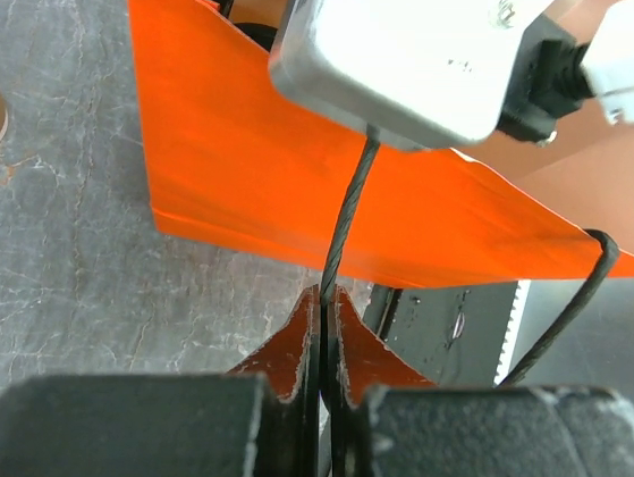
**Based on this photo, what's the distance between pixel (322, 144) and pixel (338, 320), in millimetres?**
72 millimetres

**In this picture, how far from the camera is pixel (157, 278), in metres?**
0.35 metres

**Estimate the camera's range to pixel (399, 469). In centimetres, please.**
3 centimetres

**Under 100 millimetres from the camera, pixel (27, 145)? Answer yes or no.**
no

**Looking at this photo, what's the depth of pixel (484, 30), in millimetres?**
76 millimetres

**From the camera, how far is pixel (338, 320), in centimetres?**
11 centimetres

